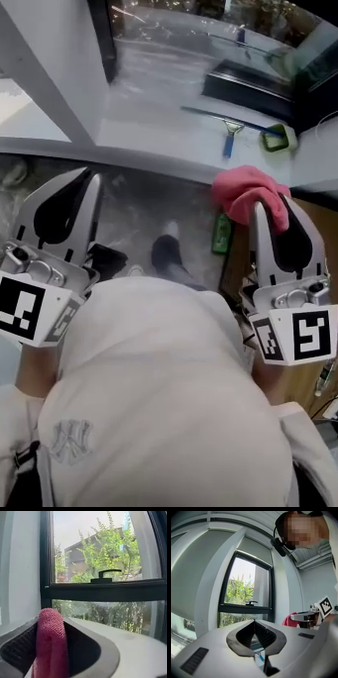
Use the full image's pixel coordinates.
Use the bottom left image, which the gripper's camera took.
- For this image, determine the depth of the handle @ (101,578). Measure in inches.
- The depth is 22.6in.
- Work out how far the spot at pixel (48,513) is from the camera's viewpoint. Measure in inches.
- Estimated at 22.5in.
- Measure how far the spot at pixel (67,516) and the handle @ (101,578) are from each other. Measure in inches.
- Around 21.2in, point to point.
